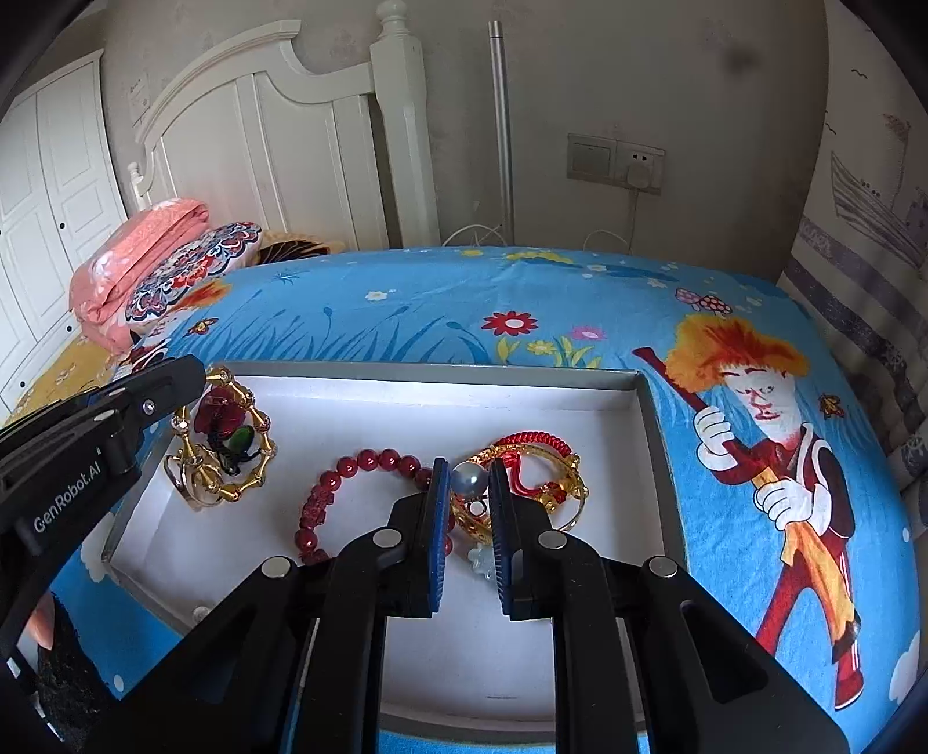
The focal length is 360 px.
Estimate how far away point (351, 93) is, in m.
0.504
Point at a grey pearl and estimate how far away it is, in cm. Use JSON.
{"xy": [468, 477], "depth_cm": 12.0}
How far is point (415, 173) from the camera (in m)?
0.591
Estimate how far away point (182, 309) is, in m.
0.347
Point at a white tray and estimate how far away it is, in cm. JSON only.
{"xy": [580, 386], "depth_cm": 18.7}
